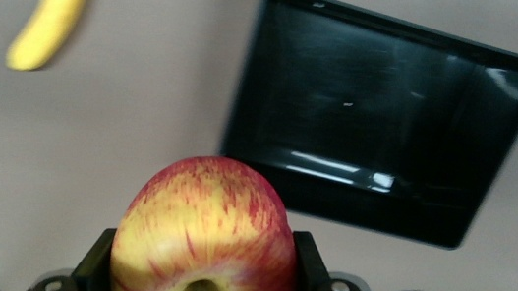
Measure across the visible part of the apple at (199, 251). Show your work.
Physical span ≈ 6.5 cm
Edges: (111, 251), (294, 251)
Span in pixels = 294 - 111 = 183 px
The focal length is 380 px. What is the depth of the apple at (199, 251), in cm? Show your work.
Distance from the camera = focal length × physical span / span in pixels = 380 × 6.5 / 183 = 13.5 cm
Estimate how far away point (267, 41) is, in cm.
48.7
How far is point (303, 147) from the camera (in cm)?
53.1
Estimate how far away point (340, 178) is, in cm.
54.4
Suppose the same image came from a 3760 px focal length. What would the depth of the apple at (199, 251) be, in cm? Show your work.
Distance from the camera = focal length × physical span / span in pixels = 3760 × 6.5 / 183 = 133.6 cm
